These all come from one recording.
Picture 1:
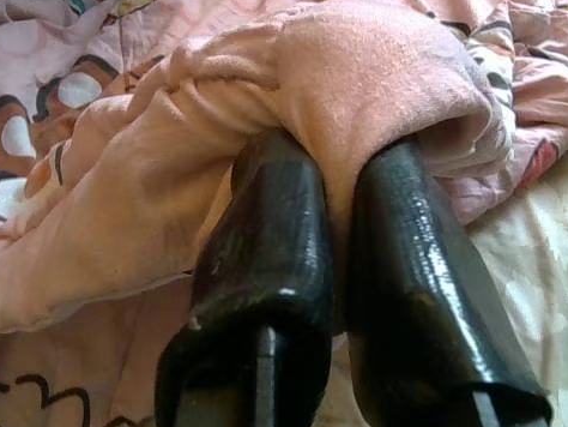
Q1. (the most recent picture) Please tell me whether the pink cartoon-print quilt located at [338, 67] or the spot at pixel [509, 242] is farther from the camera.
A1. spot at pixel [509, 242]

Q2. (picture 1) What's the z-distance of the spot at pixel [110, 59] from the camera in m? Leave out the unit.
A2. 0.492

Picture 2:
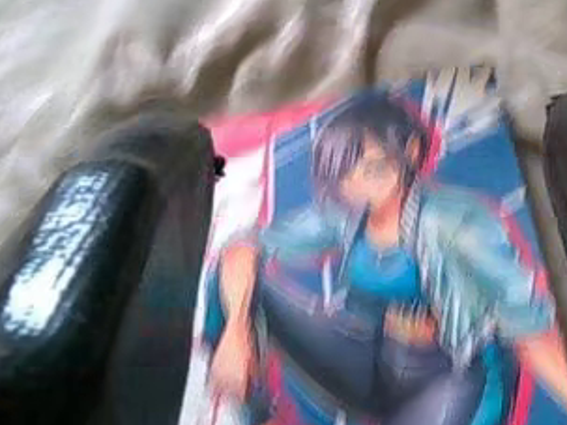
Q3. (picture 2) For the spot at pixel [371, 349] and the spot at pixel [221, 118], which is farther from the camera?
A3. spot at pixel [221, 118]

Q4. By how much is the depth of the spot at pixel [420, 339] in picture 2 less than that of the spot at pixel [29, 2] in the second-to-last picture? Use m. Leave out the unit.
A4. 0.315

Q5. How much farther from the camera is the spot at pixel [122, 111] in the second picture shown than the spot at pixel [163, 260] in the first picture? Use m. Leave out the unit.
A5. 0.219

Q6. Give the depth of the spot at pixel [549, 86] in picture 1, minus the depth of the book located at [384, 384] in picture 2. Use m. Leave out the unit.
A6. 0.172

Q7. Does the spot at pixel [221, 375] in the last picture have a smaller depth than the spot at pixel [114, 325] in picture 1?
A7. Yes.

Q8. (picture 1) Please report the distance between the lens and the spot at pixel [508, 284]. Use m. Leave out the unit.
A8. 0.365

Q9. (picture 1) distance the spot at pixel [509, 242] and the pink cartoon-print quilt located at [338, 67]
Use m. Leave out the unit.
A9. 0.357

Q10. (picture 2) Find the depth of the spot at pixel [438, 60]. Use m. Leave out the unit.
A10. 0.325

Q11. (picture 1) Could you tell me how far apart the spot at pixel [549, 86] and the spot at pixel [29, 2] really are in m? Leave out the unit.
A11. 0.568

